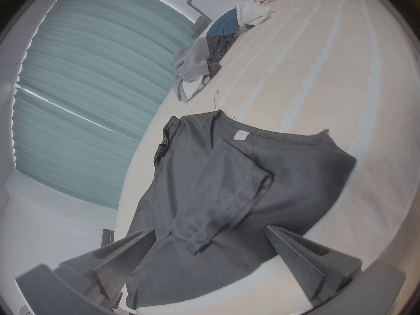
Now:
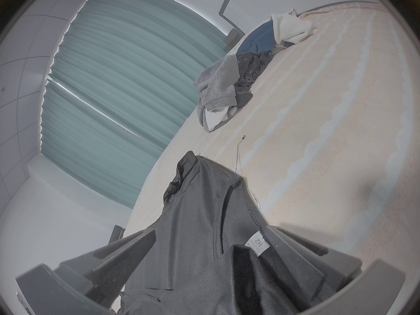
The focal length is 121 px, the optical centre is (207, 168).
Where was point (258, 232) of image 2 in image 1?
[240, 130]
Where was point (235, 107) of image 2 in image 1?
[208, 76]
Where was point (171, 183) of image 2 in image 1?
[160, 145]
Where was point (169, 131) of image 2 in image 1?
[143, 122]
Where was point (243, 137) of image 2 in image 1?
[217, 91]
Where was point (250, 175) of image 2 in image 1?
[226, 108]
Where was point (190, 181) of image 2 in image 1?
[176, 139]
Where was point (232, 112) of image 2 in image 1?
[206, 81]
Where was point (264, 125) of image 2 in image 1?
[232, 80]
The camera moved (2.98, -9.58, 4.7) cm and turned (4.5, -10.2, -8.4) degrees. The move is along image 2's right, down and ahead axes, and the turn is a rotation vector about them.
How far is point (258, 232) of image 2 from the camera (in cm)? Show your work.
Same point in image 1: (240, 130)
Lens distortion: too large to triangulate
Depth ≈ 10.8 cm
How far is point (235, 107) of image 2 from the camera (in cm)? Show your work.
Same point in image 1: (208, 76)
Lens distortion: too large to triangulate
Depth ≈ 28.6 cm
